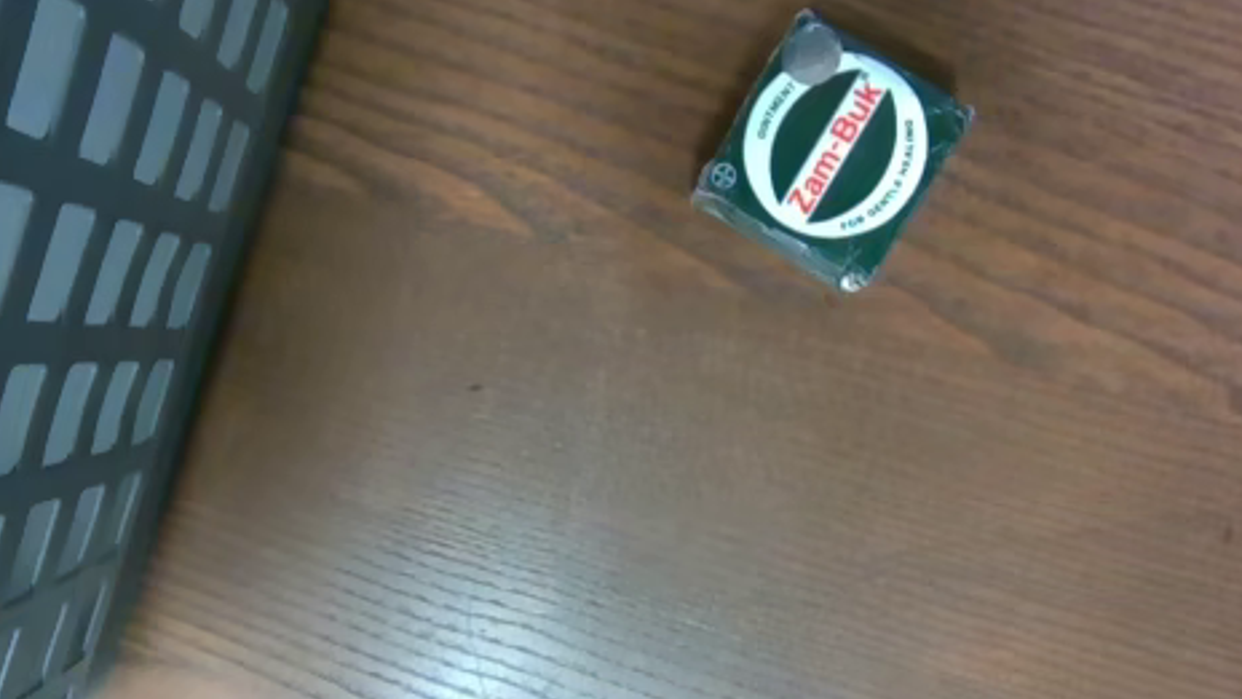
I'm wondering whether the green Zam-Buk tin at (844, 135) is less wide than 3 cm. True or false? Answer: false
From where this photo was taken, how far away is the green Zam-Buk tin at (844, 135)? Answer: 26.3 cm
